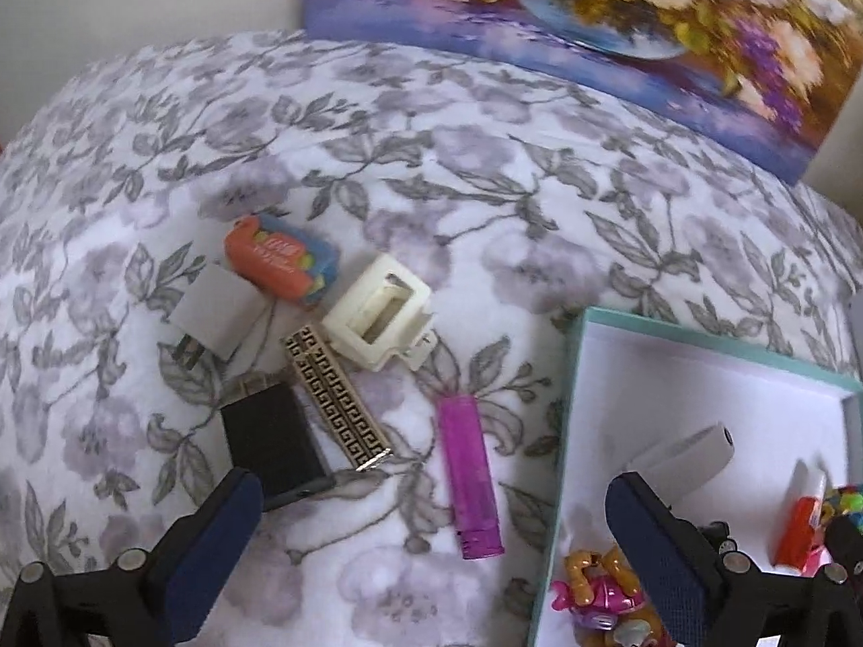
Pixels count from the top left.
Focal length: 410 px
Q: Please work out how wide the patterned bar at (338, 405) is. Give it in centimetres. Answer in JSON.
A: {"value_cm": 2.1}
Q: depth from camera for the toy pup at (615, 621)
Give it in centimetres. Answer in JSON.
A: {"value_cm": 14.2}
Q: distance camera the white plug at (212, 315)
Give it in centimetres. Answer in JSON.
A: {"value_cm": 19.5}
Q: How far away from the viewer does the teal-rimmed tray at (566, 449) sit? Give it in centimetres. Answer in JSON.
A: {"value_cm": 17.5}
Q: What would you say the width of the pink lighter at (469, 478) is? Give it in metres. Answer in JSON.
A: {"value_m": 0.021}
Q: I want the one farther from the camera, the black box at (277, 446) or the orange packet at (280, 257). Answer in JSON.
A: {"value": "orange packet"}
